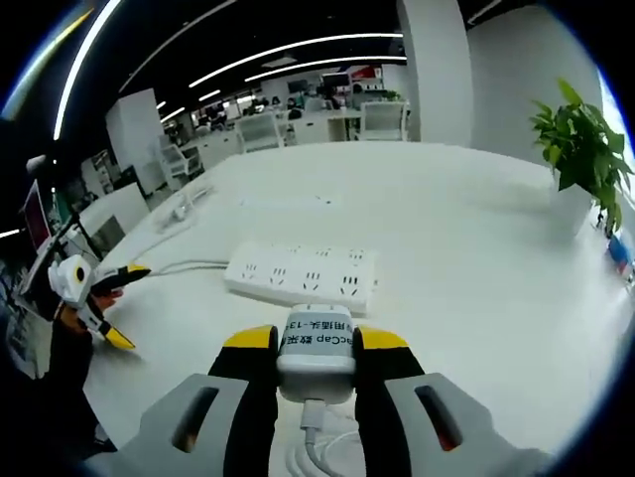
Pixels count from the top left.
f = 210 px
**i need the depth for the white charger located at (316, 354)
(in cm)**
About 8.6 cm

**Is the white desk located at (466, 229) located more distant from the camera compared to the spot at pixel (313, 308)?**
Yes

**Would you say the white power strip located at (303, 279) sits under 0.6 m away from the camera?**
Yes

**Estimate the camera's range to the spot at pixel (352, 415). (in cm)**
About 14.2 cm

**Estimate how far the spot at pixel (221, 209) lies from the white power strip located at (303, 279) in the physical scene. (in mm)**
About 370 mm

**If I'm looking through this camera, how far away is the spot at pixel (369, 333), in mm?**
About 97 mm

